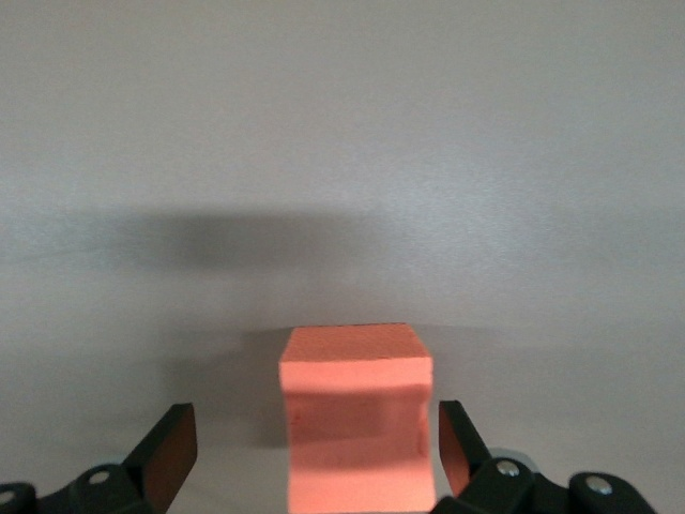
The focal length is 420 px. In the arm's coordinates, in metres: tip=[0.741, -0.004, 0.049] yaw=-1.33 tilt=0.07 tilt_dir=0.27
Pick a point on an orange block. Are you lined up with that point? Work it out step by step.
Orange block: pixel (356, 418)
Where the gripper would land: (317, 409)
Offset right in the picture ≈ 0.016 m
Offset up in the picture ≈ -0.003 m
Picture right, in the arm's axes = (cos(yaw), sin(yaw)) = (cos(-1.33), sin(-1.33)) = (0.238, -0.971)
Picture up, in the arm's axes = (-sin(yaw), cos(yaw)) = (0.971, 0.238)
Move = offset right × picture right + offset up × picture up = 0.016 × (0.238, -0.971) + (-0.003) × (0.971, 0.238) = (0.001, -0.016) m
Target = tip + move = (0.741, -0.004) + (0.001, -0.016) = (0.742, -0.020) m
Length of the move = √(0.001² + (-0.016)²) = 0.016 m
Lined up (within 0.02 m)? 0.016 < 0.02, so yes
